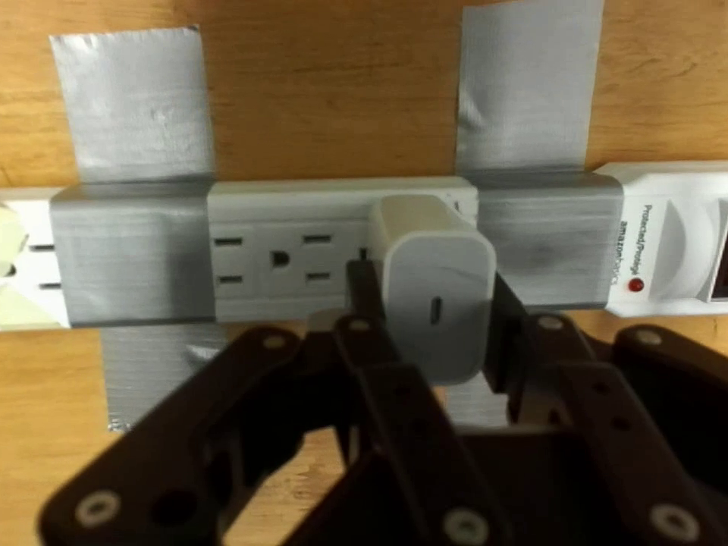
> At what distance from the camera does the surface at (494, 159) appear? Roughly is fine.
20 centimeters.
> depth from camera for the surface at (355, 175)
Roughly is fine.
19 centimeters.
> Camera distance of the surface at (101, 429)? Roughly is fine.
21 centimeters.
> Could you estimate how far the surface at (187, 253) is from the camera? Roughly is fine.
17 centimeters.
